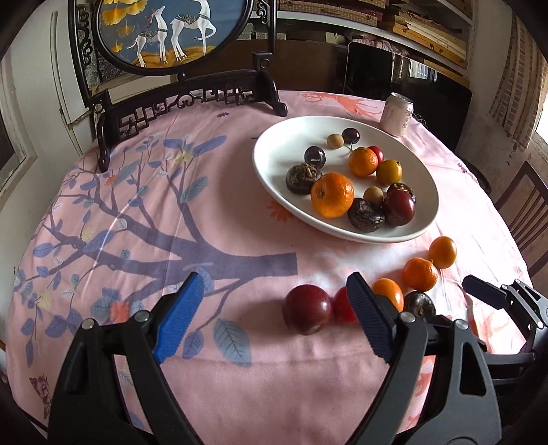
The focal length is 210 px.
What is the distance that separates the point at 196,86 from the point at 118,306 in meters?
0.395

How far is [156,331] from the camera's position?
0.064 meters

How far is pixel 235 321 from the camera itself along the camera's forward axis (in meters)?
0.155

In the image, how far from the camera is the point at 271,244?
0.665 feet

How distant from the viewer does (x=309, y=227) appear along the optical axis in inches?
8.45

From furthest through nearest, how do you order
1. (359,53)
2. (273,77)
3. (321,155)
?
(359,53) → (273,77) → (321,155)

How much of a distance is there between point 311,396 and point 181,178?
28.1 cm

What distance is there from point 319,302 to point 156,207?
0.210 m

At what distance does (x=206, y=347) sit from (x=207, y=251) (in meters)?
0.091

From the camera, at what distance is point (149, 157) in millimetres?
299

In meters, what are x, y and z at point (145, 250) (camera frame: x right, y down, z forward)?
(-0.136, 0.035, 0.191)

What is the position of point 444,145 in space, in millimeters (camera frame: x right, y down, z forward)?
(429, -180, 380)

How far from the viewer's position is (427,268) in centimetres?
15.2

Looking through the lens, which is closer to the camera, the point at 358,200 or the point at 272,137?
the point at 358,200

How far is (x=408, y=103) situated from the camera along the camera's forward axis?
1.071 feet

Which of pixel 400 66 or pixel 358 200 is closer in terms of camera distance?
pixel 358 200

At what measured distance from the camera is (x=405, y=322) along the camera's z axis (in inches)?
2.57
